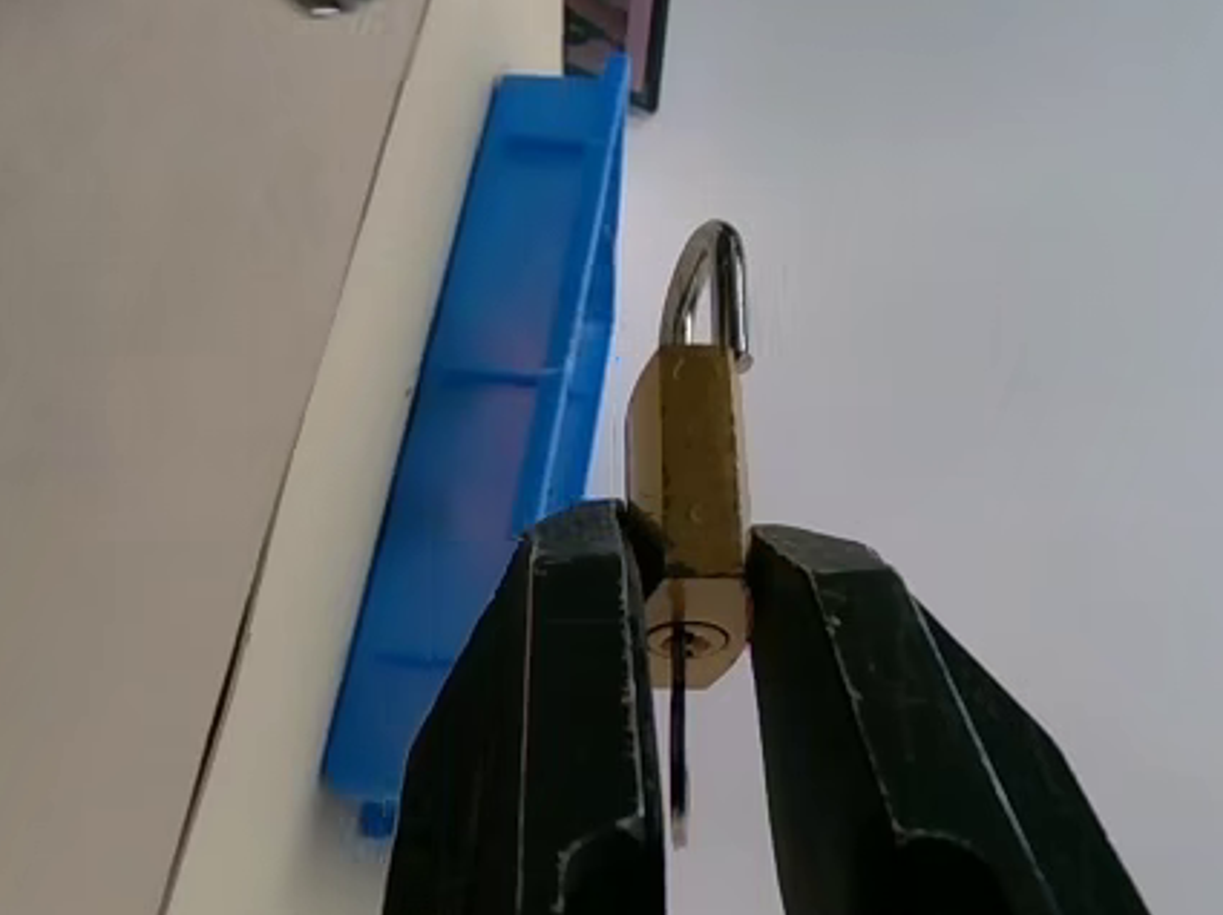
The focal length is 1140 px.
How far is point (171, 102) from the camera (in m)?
0.210
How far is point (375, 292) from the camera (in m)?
0.363
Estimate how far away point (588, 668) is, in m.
0.073
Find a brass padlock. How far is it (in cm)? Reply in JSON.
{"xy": [689, 487], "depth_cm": 10.1}
